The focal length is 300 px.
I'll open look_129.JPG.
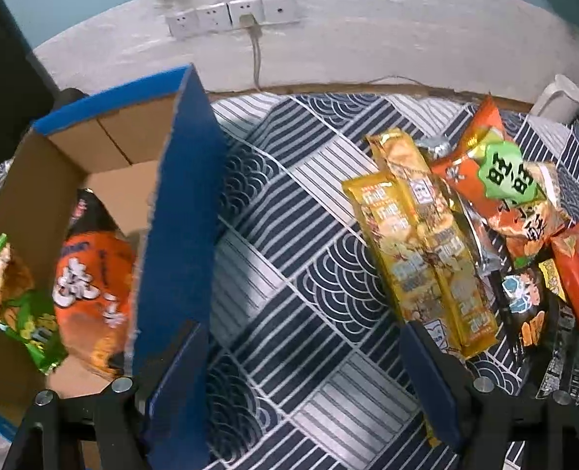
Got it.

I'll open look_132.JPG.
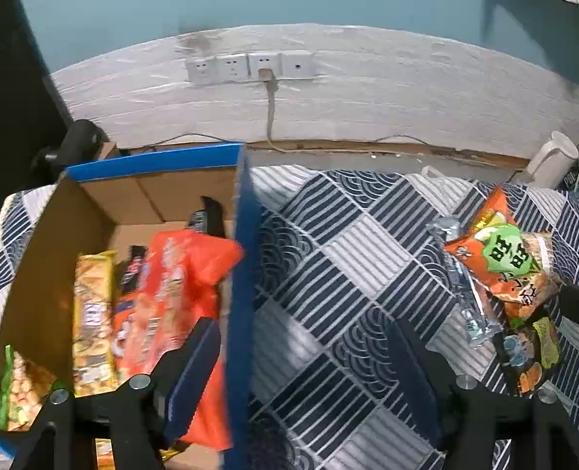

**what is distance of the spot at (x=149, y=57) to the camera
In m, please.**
~0.664 meters

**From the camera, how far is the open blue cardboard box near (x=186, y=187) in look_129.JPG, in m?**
~0.197 meters

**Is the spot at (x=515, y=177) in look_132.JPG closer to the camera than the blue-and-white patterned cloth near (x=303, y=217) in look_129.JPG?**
no

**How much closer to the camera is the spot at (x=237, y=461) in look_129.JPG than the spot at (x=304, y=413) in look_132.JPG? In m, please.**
0.043 meters

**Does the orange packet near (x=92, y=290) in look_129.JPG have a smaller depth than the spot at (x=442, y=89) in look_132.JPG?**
yes

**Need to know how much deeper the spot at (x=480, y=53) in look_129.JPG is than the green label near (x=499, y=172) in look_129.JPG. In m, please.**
~0.434 meters

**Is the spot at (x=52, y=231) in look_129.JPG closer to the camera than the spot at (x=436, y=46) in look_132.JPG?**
yes

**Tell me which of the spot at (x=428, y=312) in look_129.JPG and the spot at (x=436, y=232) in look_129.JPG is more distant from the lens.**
the spot at (x=436, y=232) in look_129.JPG

